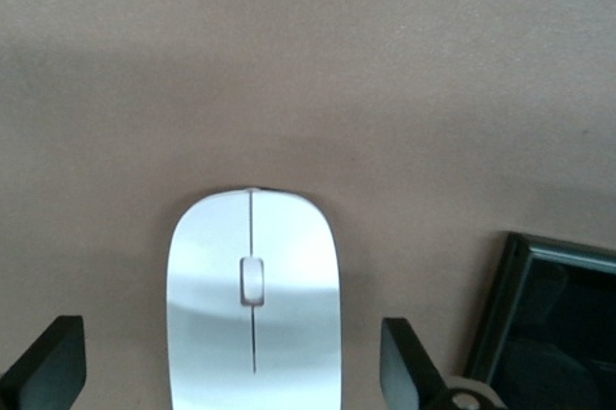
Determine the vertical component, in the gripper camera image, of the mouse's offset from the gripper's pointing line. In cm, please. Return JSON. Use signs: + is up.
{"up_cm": 2.1}
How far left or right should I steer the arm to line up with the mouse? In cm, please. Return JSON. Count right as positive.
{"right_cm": 0.7}
